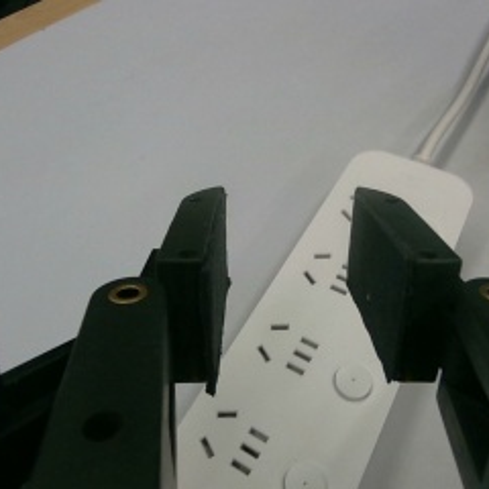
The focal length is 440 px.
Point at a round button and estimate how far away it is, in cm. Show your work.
Location: (353, 377)
Endpoints: (335, 383), (371, 383)
Span in the image = 371 - 335 = 36 px
True span ≈ 1.4 cm
Depth = focal length × true span / span in the image = 440 × 1.4 / 36 = 17.1 cm
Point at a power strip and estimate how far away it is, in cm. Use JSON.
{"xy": [284, 432], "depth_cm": 16.7}
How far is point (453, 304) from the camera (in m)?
0.08
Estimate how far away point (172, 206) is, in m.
0.28
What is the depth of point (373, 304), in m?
0.10
